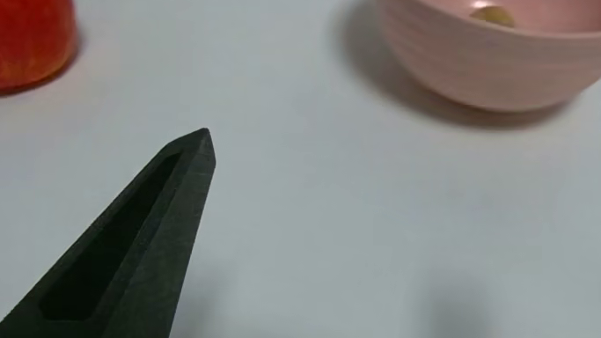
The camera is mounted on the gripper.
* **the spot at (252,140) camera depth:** 290 millimeters
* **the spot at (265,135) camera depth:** 292 millimeters
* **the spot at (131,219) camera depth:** 97 millimeters
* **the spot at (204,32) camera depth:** 356 millimeters
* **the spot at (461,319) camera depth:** 219 millimeters
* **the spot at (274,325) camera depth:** 219 millimeters
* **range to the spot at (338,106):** 309 millimeters
